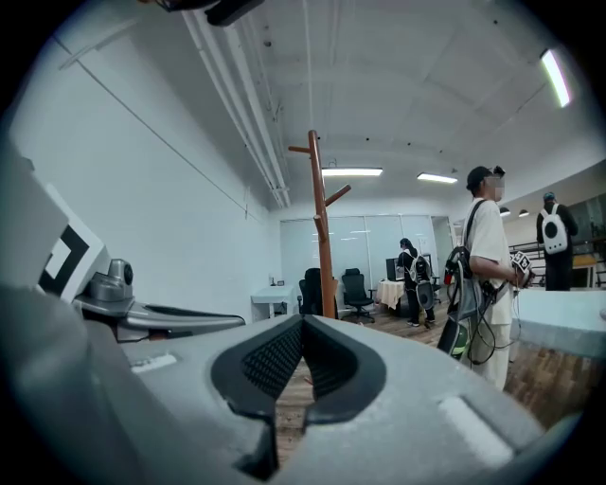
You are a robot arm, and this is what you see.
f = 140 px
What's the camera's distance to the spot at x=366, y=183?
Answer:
It's 337.4 centimeters away.
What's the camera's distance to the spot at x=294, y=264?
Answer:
It's 318.6 centimeters away.
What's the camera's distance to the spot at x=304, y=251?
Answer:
It's 322.3 centimeters away.
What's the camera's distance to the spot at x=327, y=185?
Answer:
It's 329.6 centimeters away.
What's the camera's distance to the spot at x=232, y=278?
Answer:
It's 158.2 centimeters away.
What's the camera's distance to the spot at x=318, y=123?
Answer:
It's 209.4 centimeters away.
